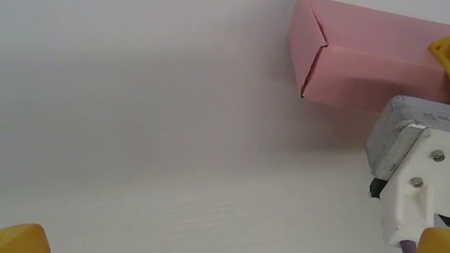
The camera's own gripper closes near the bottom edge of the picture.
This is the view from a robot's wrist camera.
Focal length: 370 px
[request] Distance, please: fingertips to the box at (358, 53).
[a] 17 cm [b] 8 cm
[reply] a
